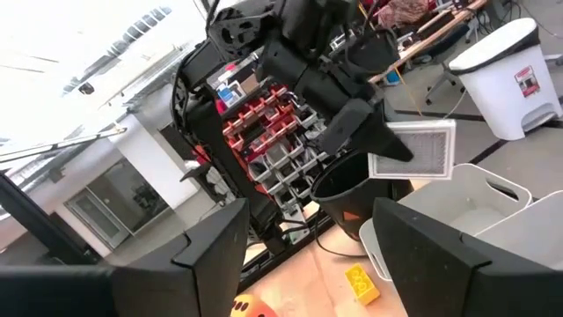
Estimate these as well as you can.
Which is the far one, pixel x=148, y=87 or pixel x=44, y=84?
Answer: pixel x=148, y=87
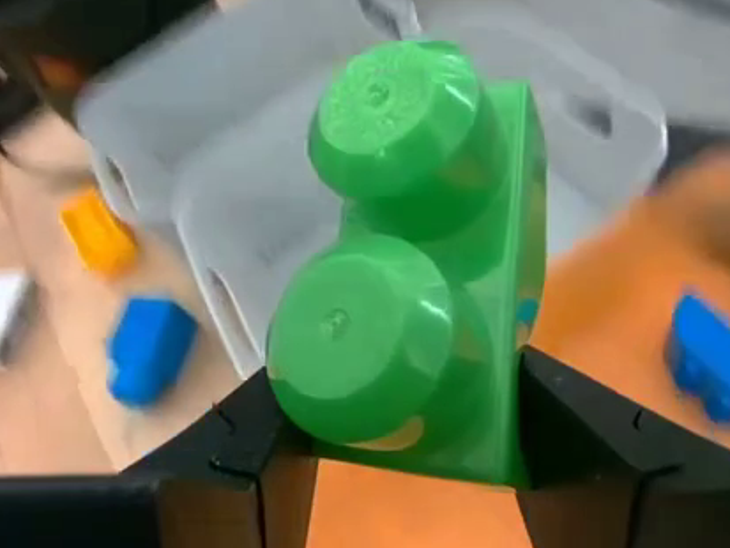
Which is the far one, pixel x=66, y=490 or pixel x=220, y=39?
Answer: pixel x=220, y=39
